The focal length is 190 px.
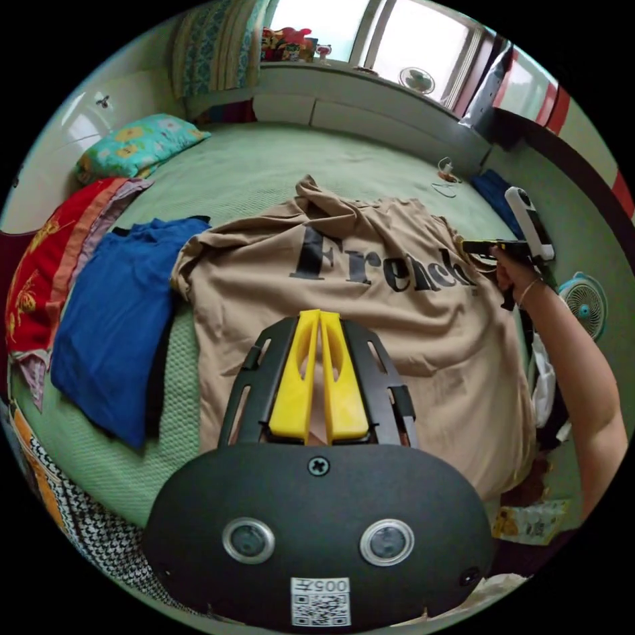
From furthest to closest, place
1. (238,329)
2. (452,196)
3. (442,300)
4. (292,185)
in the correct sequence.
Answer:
(452,196) > (292,185) > (442,300) > (238,329)

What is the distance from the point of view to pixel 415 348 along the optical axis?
0.954 ft

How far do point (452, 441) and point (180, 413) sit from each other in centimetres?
43.1

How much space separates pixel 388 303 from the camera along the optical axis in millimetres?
322

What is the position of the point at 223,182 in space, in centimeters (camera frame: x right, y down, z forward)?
(-28.9, -41.2, 44.9)

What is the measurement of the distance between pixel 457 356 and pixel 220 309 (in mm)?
424

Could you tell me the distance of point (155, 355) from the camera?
20.6cm

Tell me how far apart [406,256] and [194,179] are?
709mm

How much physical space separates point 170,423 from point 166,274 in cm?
23.2

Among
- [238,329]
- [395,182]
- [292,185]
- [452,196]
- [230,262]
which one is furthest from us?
[452,196]

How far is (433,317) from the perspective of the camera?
324mm

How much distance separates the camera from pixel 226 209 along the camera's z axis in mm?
372

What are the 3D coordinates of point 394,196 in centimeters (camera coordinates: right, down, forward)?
(26.6, -42.6, 54.9)

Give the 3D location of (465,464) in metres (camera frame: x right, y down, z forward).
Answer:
(0.265, 0.263, 0.206)

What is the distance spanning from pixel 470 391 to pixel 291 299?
0.376 m

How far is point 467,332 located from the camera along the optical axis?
32.4 cm

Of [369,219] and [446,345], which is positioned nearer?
[446,345]

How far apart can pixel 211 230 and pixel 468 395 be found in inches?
22.10

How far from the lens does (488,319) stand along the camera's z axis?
1.143 feet

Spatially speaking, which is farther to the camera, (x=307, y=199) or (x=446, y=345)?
(x=307, y=199)

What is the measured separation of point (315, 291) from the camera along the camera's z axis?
0.305 meters

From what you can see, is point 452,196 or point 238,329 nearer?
point 238,329

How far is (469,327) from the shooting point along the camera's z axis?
0.331m
